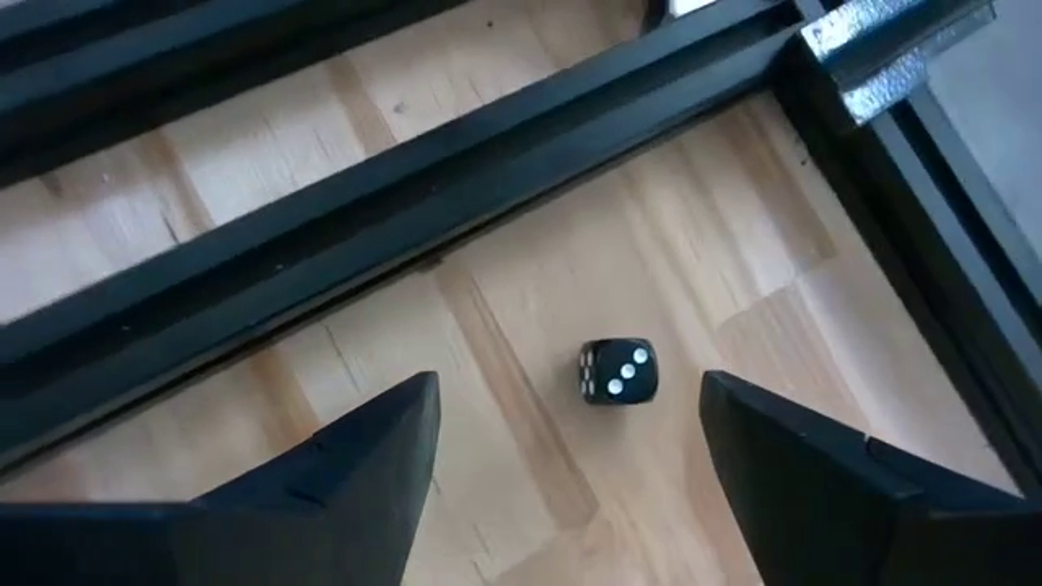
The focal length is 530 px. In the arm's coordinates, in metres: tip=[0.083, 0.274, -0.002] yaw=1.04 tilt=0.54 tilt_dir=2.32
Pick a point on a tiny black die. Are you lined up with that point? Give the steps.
Tiny black die: at (621, 373)
Spot straight below the gripper: (561, 389)
Offset right in the image ≈ 0.010 m
Offset up in the image ≈ 0.003 m
Image right, in the arm's axes = (cos(yaw), sin(yaw)) = (cos(1.04), sin(1.04)) = (0.506, 0.862)
Image up, in the arm's axes = (-sin(yaw), cos(yaw)) = (-0.862, 0.506)
Move = offset right × image right + offset up × image up = 0.010 × (0.506, 0.862) + 0.003 × (-0.862, 0.506) = (0.002, 0.010) m
New position = tip + move = (0.083, 0.274) + (0.002, 0.010) = (0.085, 0.284) m
Length of the move = √(0.002² + 0.010²) = 0.010 m
Lined up (within 0.02 m)? 0.010 < 0.02, so yes
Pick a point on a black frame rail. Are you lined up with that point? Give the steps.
Black frame rail: at (489, 163)
Spot straight below the gripper: (561, 389)
Offset right in the image ≈ -0.018 m
Offset up in the image ≈ 0.046 m
Image right, in the arm's axes = (cos(yaw), sin(yaw)) = (cos(1.04), sin(1.04)) = (0.506, 0.862)
Image up, in the arm's axes = (-sin(yaw), cos(yaw)) = (-0.862, 0.506)
Move = offset right × image right + offset up × image up = -0.018 × (0.506, 0.862) + 0.046 × (-0.862, 0.506) = (-0.049, 0.008) m
New position = tip + move = (0.083, 0.274) + (-0.049, 0.008) = (0.034, 0.282) m
Length of the move = √((-0.049)² + 0.008²) = 0.050 m
Lined up (within 0.02 m)? 0.050 ≥ 0.02, so no
